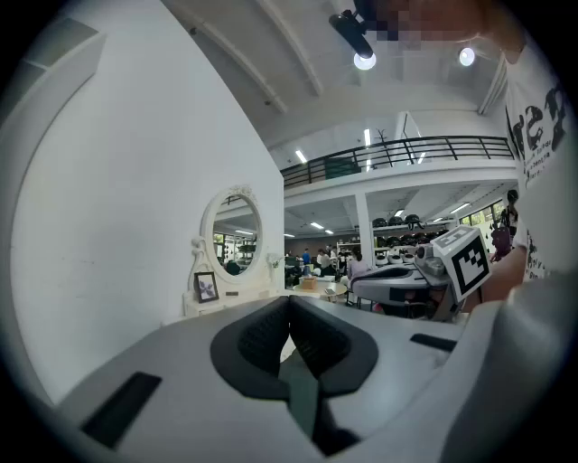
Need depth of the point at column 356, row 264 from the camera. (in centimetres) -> 236.6 centimetres
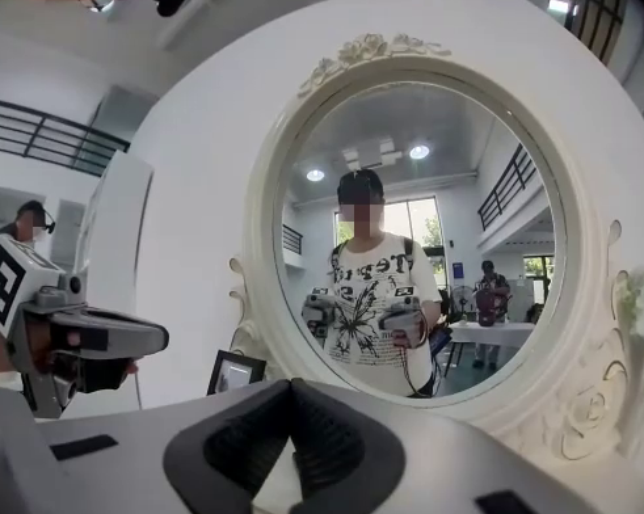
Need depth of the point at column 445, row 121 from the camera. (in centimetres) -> 31.3 centimetres
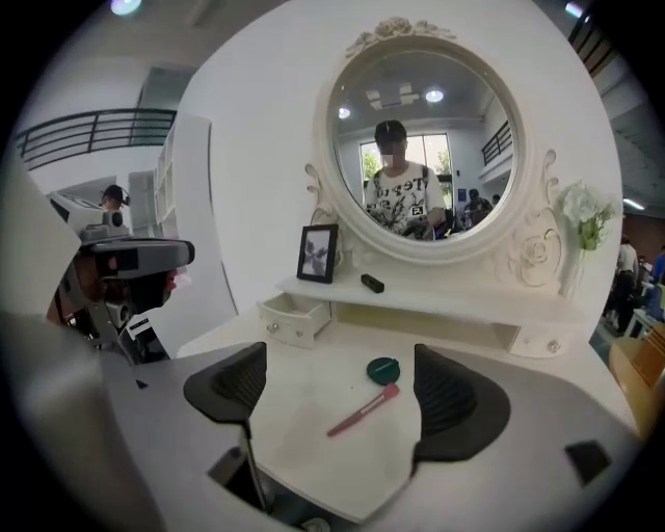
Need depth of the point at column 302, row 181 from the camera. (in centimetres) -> 49.9 centimetres
